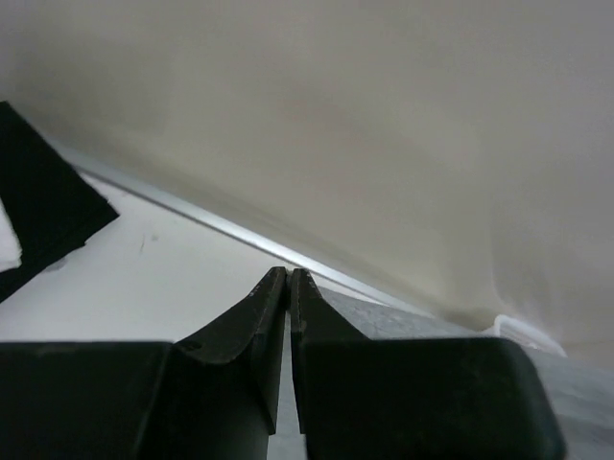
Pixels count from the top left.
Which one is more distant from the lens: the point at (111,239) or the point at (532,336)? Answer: The point at (532,336)
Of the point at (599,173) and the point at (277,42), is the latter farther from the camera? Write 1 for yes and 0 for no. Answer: 0
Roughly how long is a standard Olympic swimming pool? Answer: 50 metres
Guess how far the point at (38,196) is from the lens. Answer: About 41.1 cm
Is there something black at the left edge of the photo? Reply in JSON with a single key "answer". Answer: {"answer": "yes"}
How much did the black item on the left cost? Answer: I can't tell its price from a photo.
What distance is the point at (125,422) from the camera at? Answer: About 3.0 cm
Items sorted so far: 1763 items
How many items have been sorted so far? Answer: 1763 items have been sorted so far.
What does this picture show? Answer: A dim, tilted view past a dark gripper shows a white surface, a folded-looking black item at the left, a grey area at the lower right and a plain pale surface above.
